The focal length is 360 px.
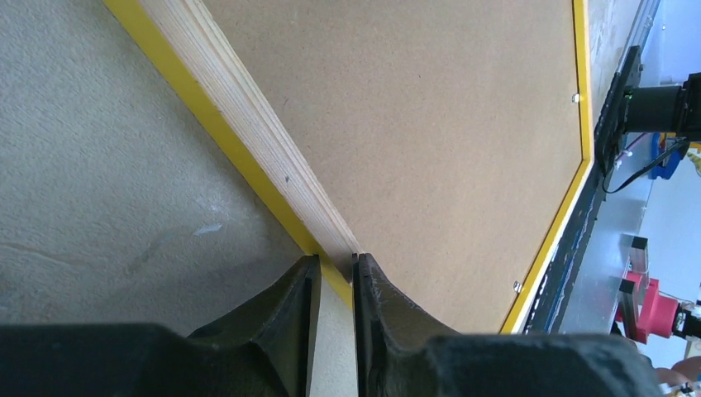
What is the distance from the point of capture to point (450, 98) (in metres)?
0.209

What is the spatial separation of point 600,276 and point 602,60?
14.96 inches

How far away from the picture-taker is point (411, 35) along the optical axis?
0.176m

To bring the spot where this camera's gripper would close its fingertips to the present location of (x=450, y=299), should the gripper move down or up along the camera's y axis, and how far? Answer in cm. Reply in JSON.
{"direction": "down", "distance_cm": 4.2}

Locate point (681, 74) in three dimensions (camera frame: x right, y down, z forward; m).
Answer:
(0.643, -0.251, 0.694)

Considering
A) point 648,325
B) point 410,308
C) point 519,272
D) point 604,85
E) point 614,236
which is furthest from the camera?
point 648,325

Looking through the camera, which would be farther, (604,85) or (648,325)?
(648,325)

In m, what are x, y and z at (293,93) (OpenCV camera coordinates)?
(-0.024, -0.041, 0.133)

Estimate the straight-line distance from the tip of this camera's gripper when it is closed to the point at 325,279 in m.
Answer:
0.019

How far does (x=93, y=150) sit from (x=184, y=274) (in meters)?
0.047

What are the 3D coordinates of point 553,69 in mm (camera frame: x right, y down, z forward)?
(174, -117, 309)

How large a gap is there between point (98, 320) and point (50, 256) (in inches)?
0.93

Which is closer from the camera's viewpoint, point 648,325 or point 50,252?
point 50,252

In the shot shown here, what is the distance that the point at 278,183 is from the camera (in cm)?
12.0

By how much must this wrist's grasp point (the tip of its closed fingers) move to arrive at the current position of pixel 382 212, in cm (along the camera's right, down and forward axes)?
(2.1, -2.0, 3.3)

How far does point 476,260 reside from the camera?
0.863 ft

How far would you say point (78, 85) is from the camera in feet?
0.300

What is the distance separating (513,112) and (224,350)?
27.8 cm

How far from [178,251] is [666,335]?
49.18 inches

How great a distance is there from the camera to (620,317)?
91.3 cm

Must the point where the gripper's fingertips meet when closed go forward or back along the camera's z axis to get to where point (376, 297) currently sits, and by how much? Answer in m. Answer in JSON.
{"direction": "back", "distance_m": 0.053}

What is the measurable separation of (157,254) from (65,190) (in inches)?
1.20

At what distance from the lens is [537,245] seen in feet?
1.144

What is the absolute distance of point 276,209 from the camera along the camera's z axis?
134 mm

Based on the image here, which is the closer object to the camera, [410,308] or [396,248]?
[410,308]

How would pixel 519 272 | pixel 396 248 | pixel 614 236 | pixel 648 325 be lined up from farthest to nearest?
pixel 648 325, pixel 614 236, pixel 519 272, pixel 396 248

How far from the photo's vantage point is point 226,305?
132 millimetres
